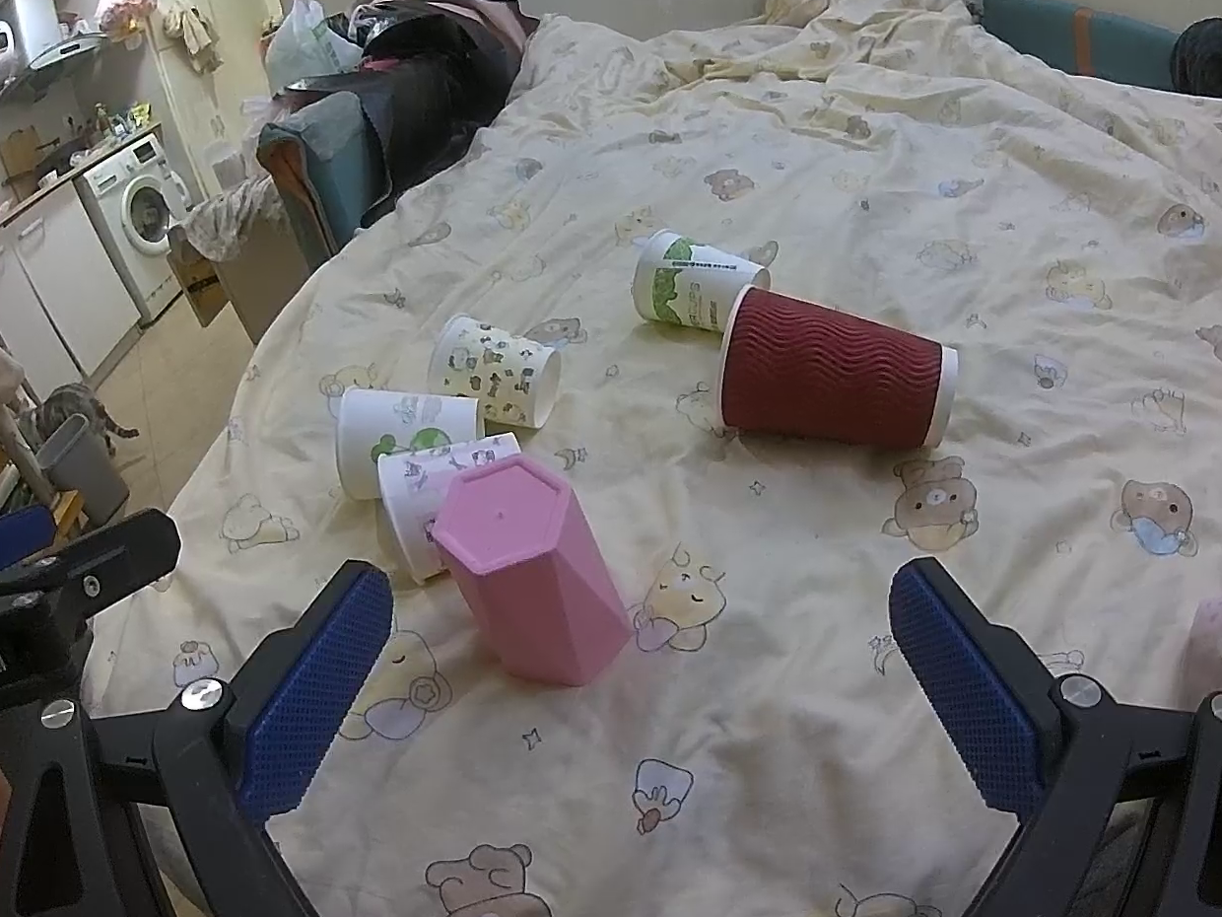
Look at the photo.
Question: i wonder if the dark red ribbed cup near [809, 371] is wider than 11 centimetres
A) No B) Yes
Answer: A

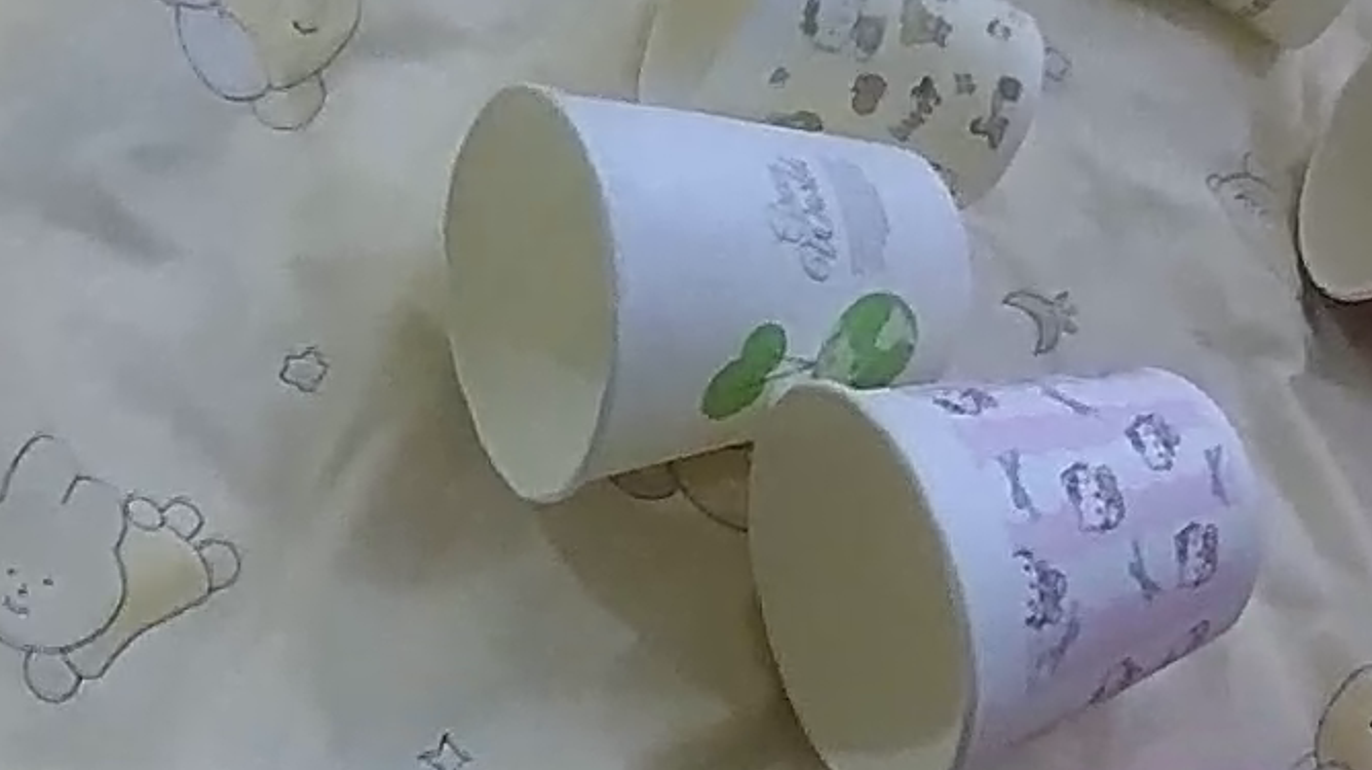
Question: i wonder if the white cup near [650, 265] is wider than 3 centimetres
A) No B) Yes
Answer: B

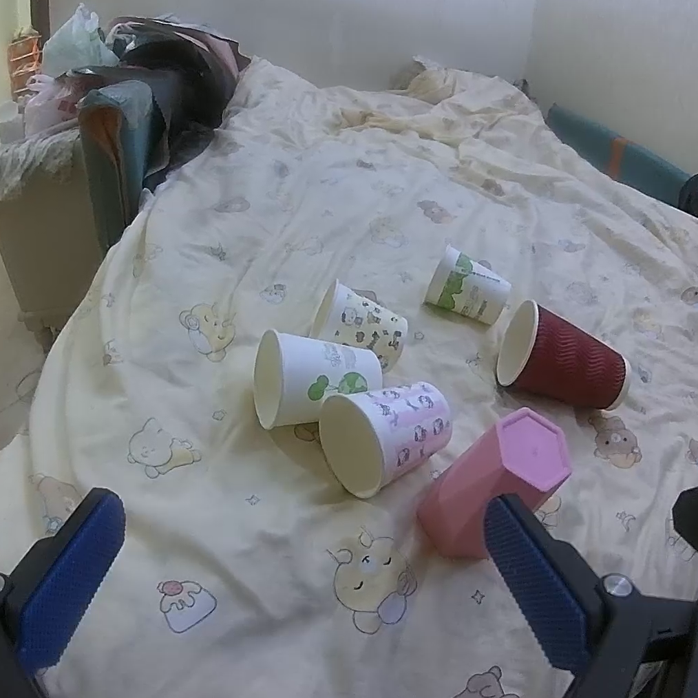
Question: i wonder if the cartoon-print cup near [378, 436] is wider than 4.1 centimetres
A) No B) Yes
Answer: B

